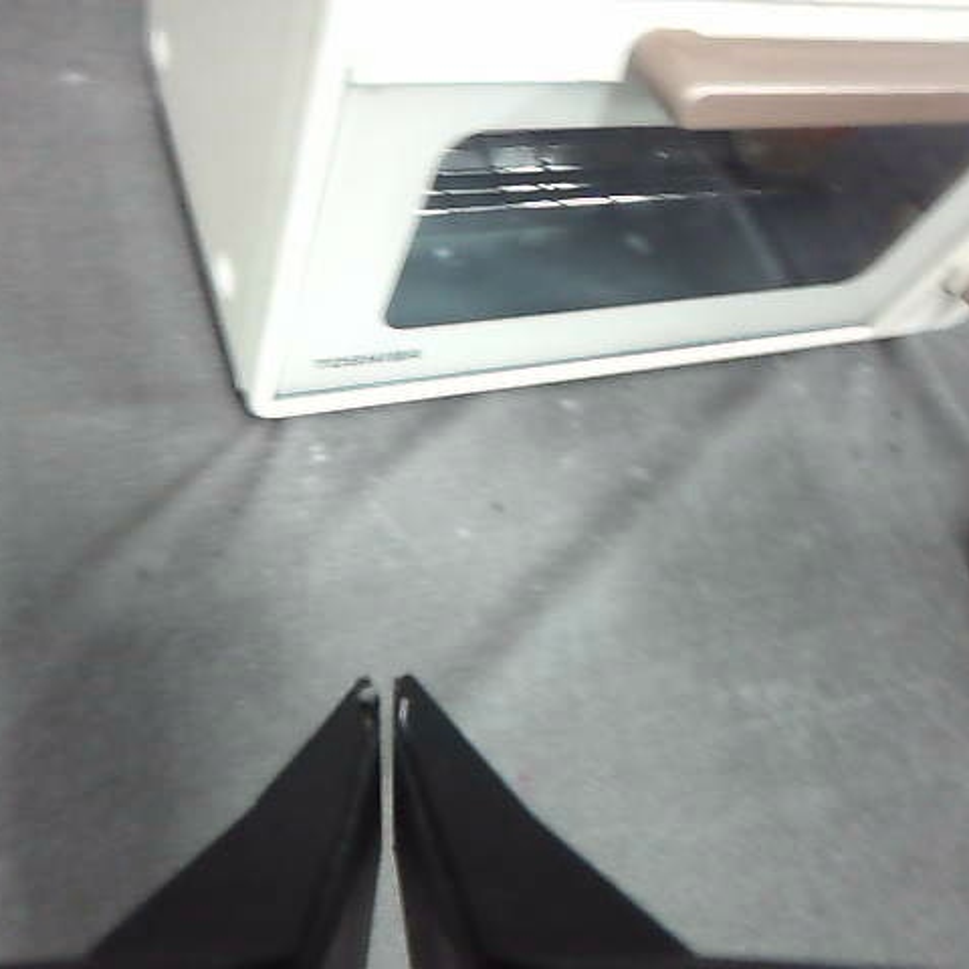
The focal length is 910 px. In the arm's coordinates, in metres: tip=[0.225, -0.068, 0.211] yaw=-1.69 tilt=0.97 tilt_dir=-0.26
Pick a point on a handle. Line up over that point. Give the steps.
Handle: pixel (717, 81)
Spot straight below the gripper: (272, 909)
Gap right in the picture: about 0.080 m
Gap up in the picture: about 0.156 m
Picture right, in the arm's axes = (cos(yaw), sin(yaw)) = (cos(-1.69), sin(-1.69)) = (-0.119, -0.993)
Picture up, in the arm's axes = (-sin(yaw), cos(yaw)) = (0.993, -0.119)
Move = gap right * picture right + gap up * picture up = 0.080 * (-0.119, -0.993) + 0.156 * (0.993, -0.119) = (0.145, -0.098) m
Target = tip + move = (0.225, -0.068) + (0.145, -0.098) = (0.370, -0.166) m
Length of the move = sqrt(0.145^2 + (-0.098)^2) = 0.175 m
Lined up already (within 0.02 m)? 0.175 >= 0.02, so no
